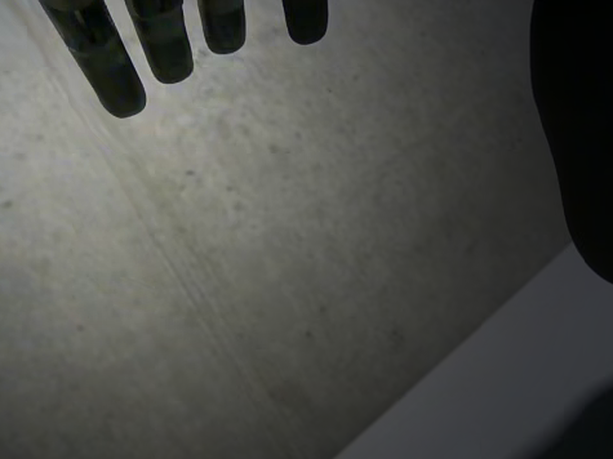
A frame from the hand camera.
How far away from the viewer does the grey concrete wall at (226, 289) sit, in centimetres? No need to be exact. Looks like 67 centimetres.
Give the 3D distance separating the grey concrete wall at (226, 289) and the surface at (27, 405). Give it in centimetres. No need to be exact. That's roughly 26 centimetres.
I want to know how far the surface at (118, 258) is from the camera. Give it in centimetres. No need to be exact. 63 centimetres from the camera.
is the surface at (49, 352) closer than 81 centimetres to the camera yes
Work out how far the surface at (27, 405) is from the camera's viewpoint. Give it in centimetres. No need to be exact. Roughly 57 centimetres from the viewpoint.
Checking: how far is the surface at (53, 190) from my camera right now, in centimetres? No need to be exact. The depth is 62 centimetres.
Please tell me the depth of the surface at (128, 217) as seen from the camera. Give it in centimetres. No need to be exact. Roughly 65 centimetres.
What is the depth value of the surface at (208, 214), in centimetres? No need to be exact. 69 centimetres, roughly.
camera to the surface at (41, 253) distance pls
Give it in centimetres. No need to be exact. Looks like 60 centimetres.
